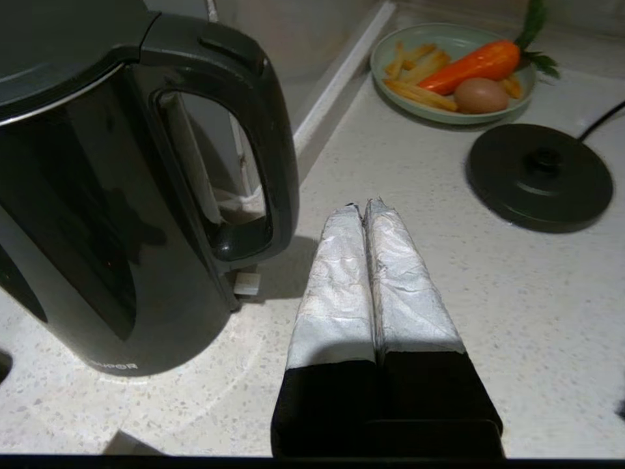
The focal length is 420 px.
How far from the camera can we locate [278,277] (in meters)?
0.366

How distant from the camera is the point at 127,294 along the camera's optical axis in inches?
9.43

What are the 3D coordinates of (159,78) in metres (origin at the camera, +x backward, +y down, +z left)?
(-0.177, -0.065, 0.063)

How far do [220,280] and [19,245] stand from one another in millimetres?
130

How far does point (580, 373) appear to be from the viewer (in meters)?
0.307

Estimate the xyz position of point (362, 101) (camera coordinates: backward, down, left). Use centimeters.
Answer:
(-50.4, -15.8, -6.1)

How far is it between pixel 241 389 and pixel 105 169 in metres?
0.195

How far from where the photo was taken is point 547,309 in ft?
1.115

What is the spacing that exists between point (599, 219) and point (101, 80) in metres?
0.425

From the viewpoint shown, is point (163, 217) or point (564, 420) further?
point (564, 420)

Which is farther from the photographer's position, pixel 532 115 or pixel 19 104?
pixel 532 115

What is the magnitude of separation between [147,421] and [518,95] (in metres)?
0.509

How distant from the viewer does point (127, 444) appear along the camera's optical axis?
292mm

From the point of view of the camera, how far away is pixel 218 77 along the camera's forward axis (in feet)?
0.574

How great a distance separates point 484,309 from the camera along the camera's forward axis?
342 millimetres

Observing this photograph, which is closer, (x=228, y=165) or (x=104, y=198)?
(x=104, y=198)

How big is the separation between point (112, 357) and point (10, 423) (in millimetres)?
94

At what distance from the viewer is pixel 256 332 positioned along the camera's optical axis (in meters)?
0.337

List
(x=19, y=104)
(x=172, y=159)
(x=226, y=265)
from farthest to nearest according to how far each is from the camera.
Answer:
(x=226, y=265) > (x=172, y=159) > (x=19, y=104)

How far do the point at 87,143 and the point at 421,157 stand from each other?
0.350 m

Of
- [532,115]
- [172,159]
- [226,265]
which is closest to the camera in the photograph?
[172,159]

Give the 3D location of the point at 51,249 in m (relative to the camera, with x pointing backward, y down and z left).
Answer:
(-0.200, 0.007, 0.122)

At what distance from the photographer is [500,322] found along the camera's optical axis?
13.16 inches
